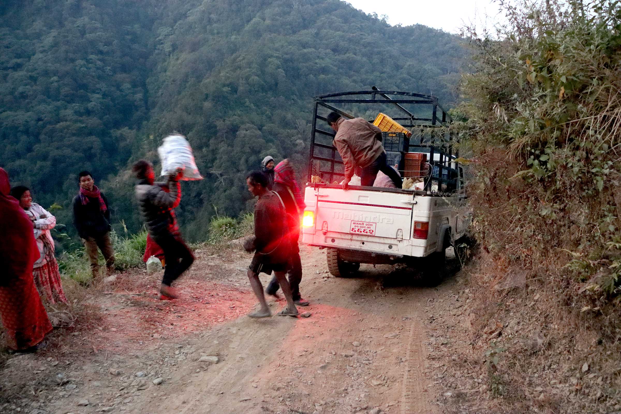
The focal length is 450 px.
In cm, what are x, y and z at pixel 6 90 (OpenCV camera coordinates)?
(-2357, -899, 3484)

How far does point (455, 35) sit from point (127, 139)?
33.9 m

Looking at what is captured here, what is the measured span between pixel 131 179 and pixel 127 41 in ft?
71.8

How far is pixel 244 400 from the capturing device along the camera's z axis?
3.29m

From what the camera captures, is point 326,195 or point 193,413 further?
point 326,195

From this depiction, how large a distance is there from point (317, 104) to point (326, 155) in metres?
2.03

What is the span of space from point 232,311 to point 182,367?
1.53 m

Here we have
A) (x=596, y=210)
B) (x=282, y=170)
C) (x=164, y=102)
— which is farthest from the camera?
(x=164, y=102)

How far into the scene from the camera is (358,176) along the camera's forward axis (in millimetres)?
6309

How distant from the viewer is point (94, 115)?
36.3 meters

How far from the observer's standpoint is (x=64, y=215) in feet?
89.4

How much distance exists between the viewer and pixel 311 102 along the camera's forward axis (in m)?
36.9

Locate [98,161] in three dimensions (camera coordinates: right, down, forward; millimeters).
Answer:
(-15796, -3383, 33500)

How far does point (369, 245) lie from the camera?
18.7 ft

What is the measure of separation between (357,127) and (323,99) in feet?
3.97

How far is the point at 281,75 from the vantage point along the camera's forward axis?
125 ft

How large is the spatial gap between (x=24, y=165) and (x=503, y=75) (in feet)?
110

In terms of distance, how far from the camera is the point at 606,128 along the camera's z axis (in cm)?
303

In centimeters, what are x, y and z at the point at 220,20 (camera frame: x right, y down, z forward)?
(-997, -2061, 4972)

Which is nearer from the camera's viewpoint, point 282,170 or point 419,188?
point 282,170

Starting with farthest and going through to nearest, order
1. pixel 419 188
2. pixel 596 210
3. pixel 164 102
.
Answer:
pixel 164 102 > pixel 419 188 > pixel 596 210

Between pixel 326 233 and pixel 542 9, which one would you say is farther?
pixel 326 233

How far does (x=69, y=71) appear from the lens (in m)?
37.5
